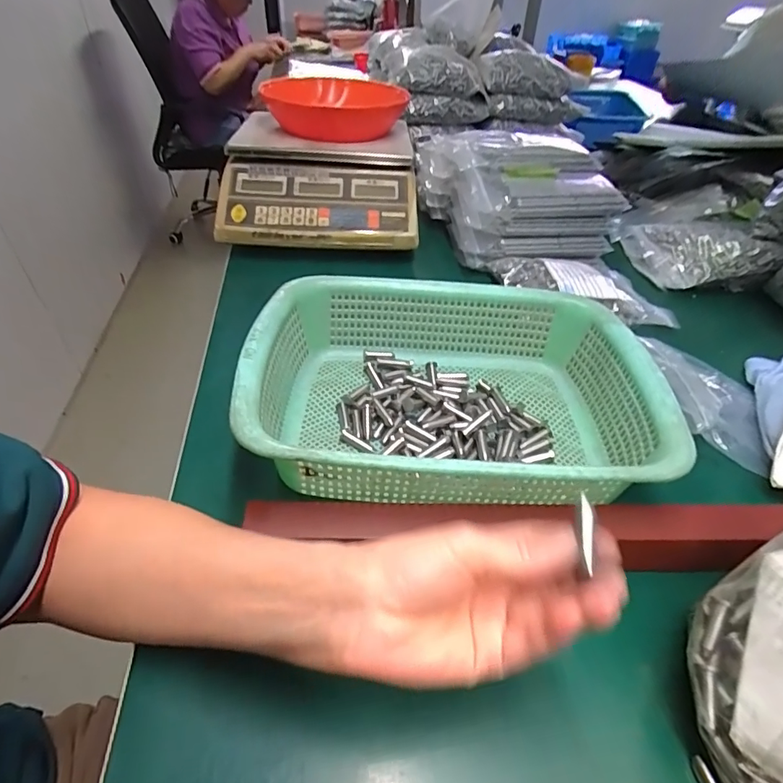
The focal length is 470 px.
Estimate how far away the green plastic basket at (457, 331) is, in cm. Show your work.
Endpoints: (228, 406), (682, 409)
Physical size ≈ 35.7 cm
Size in pixels = √((682 - 228)² + (409 - 406)²) = 454 px
Depth = focal length · physical size / size in pixels = 470 · 35.7 / 454 = 37.0 cm
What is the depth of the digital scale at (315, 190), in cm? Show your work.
Endpoints: (221, 180), (417, 191)
Physical size ≈ 27.6 cm
Size in pixels = √((417 - 221)² + (191 - 180)²) = 196 px
Depth = focal length · physical size / size in pixels = 470 · 27.6 / 196 = 66.2 cm
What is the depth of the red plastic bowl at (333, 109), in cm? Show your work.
Endpoints: (258, 93), (409, 102)
Physical size ≈ 22.6 cm
Size in pixels = √((409 - 258)² + (102 - 93)²) = 151 px
Depth = focal length · physical size / size in pixels = 470 · 22.6 / 151 = 70.3 cm
